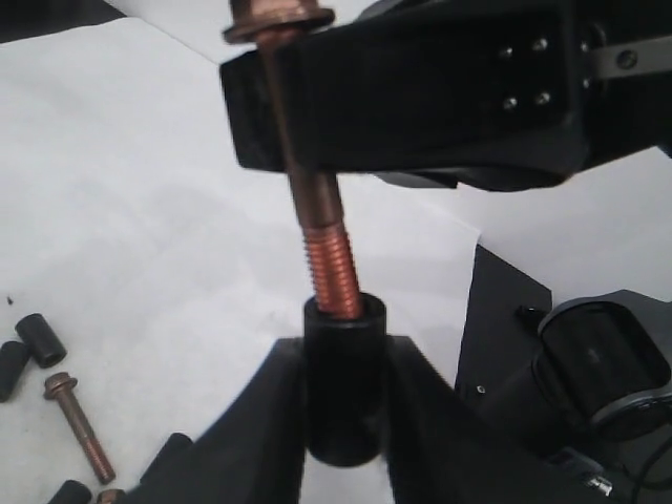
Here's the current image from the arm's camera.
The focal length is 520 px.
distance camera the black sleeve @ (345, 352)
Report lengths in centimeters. 10.1 centimeters
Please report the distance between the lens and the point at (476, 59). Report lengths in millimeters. 108 millimeters
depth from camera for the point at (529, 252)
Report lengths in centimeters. 62.9 centimeters
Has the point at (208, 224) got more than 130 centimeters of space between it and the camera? No
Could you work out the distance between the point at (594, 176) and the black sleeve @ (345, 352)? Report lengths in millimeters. 540 millimeters
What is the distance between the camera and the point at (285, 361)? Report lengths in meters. 0.101 meters
